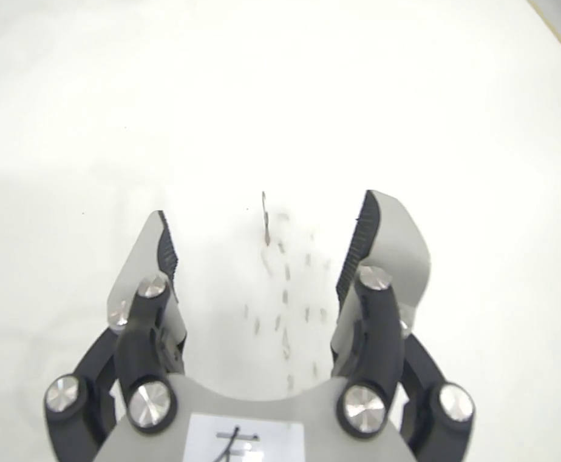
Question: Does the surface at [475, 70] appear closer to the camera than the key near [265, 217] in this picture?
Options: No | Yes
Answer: No

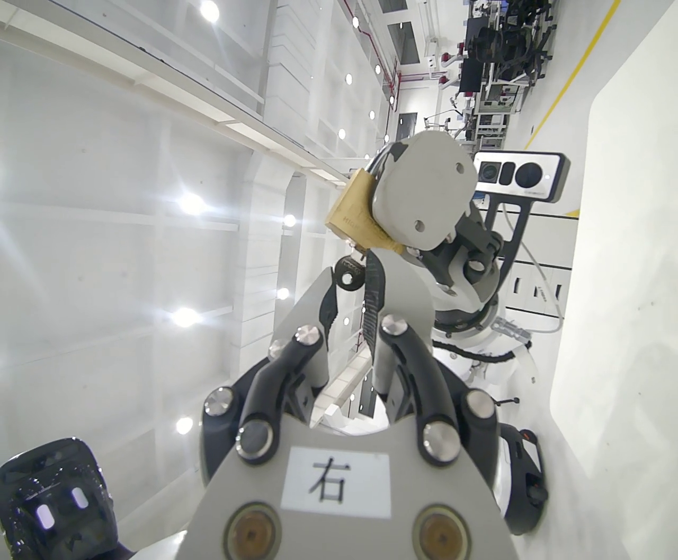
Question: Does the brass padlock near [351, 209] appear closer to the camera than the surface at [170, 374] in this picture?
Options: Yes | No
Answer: Yes

